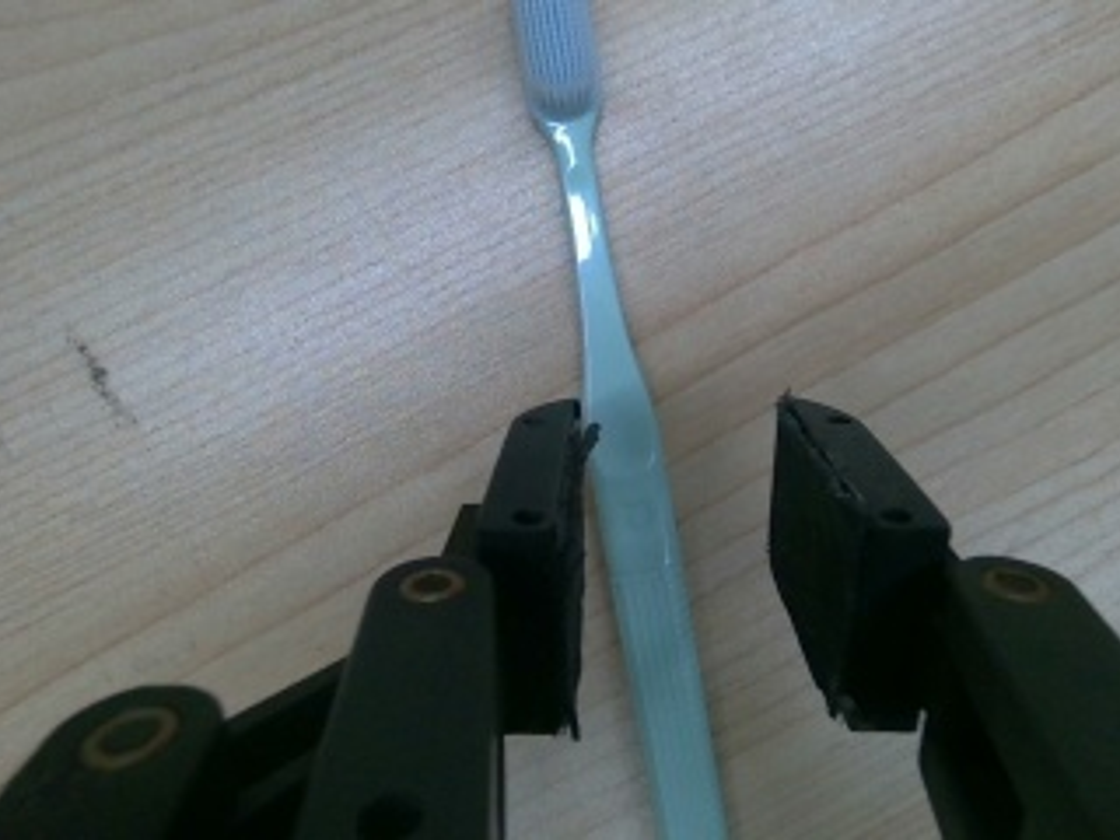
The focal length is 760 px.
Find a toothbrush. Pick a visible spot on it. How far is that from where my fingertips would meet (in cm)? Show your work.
Where the fingertips would meet: pixel (667, 470), depth ~ 11.4 cm
Toothbrush: pixel (680, 719), depth ~ 13.7 cm
Forward = object depth - fingertip depth = 13.7 - 11.4 = 2.3 cm
Right of the fingertips ~ 0.5 cm
Down from the fingertips ~ 4.7 cm
Total distance = sqrt(forward**2 + right**2 + down**2) = sqrt(2.3**2 + 0.5**2 + 4.7**2) = 5.3 cm
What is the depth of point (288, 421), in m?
0.131
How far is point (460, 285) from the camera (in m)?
0.129
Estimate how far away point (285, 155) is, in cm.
12.5
